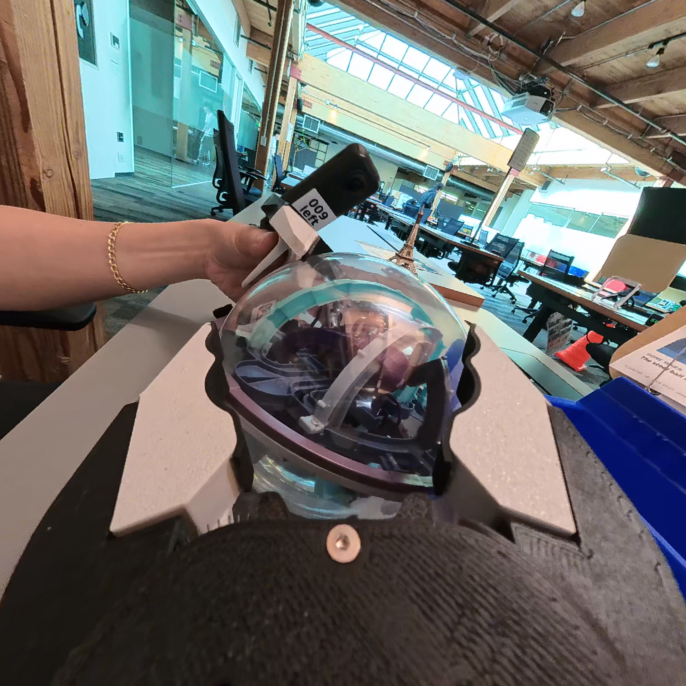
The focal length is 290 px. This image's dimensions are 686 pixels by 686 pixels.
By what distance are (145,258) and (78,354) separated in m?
0.726

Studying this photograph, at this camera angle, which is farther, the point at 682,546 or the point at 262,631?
the point at 682,546

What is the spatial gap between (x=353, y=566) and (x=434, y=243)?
3.914 m

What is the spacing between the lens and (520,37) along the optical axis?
411.9cm

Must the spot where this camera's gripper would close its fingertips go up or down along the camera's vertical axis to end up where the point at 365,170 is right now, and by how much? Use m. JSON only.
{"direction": "up", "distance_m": 0.138}

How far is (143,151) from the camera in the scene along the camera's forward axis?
14.915 ft

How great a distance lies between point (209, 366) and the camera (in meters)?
0.097

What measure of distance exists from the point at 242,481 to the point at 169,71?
20.059ft

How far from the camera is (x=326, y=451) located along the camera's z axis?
112 millimetres

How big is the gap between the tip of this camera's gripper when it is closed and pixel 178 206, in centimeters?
469.6

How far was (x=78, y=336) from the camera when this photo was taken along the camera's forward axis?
2.466 ft

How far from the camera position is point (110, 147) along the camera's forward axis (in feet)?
12.581

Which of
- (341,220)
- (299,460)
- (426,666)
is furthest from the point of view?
(341,220)

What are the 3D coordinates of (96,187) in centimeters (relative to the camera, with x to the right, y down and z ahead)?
(-291.7, -184.2, 340.8)

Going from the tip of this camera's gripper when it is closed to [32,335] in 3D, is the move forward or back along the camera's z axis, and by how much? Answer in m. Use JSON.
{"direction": "forward", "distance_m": 0.528}

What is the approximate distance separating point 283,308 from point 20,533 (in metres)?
0.163

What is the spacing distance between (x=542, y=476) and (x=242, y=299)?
0.142 m

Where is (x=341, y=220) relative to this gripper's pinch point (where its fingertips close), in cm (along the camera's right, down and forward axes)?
(-0.8, -62.5, 135.1)

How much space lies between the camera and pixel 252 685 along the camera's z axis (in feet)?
0.120

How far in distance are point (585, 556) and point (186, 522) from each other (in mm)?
76

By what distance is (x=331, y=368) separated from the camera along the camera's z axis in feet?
0.426

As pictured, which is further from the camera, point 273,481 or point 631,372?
point 631,372

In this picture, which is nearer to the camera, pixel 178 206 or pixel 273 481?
pixel 273 481

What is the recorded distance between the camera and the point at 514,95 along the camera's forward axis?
14.828 ft

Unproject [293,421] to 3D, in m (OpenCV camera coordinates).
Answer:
(-0.021, 0.033, 0.121)

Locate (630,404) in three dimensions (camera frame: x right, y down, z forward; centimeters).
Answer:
(30.4, 6.5, 30.4)

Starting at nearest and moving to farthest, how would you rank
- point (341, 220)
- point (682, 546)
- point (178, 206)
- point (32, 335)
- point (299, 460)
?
point (299, 460)
point (682, 546)
point (32, 335)
point (341, 220)
point (178, 206)
